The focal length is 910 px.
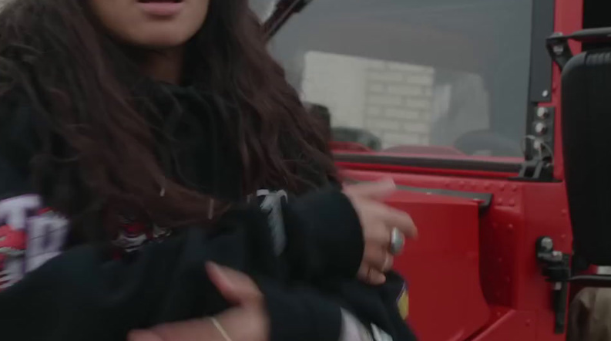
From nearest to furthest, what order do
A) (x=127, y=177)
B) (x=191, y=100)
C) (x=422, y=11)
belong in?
1. (x=127, y=177)
2. (x=191, y=100)
3. (x=422, y=11)

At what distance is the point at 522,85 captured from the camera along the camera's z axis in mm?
1955

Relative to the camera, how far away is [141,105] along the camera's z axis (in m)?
1.13

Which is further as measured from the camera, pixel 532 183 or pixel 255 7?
pixel 255 7

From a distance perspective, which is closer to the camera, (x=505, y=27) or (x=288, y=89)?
(x=288, y=89)

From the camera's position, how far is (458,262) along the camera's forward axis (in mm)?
1774

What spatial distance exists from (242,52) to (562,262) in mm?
864

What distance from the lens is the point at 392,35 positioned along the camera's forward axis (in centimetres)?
240

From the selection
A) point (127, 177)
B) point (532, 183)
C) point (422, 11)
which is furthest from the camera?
point (422, 11)

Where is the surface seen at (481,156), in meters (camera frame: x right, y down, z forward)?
(0.39, -0.03, 2.00)

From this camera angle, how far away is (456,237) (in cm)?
177

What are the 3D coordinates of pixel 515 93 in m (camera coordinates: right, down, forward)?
(0.45, -0.17, 1.97)

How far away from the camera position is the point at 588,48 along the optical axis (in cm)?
217

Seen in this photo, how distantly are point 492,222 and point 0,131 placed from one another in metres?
1.13

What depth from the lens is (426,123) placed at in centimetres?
226

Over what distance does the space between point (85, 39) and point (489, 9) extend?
48.1 inches

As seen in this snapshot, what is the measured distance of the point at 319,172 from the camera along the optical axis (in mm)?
1304

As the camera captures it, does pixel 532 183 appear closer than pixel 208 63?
No

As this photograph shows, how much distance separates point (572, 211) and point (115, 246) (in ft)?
2.92

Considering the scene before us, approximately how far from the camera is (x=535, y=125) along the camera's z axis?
74.9 inches

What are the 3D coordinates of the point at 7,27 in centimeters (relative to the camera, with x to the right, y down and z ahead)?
(-38, -18, 114)

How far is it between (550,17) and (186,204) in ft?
3.73

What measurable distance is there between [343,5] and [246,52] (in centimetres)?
109
